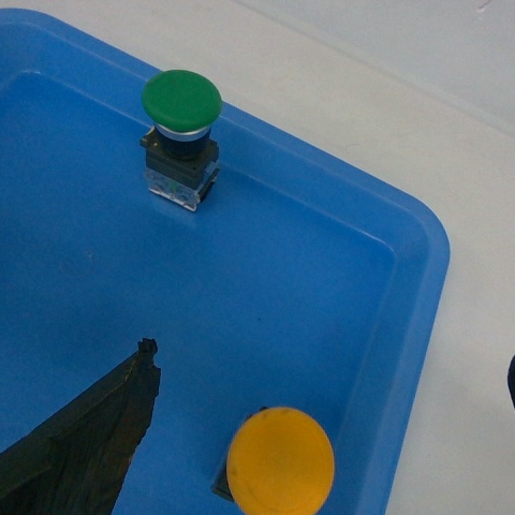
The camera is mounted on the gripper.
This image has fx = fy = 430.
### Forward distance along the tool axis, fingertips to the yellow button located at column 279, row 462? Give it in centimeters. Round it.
Roughly 2 centimeters

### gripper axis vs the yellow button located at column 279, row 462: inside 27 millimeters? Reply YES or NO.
NO

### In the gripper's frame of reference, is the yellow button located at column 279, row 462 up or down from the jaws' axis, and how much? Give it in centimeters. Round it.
Down: 6 centimeters

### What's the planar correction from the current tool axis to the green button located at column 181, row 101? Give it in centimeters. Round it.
Left: 7 centimeters, up: 4 centimeters

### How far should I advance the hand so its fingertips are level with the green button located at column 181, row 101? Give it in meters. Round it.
Roughly 0.14 meters

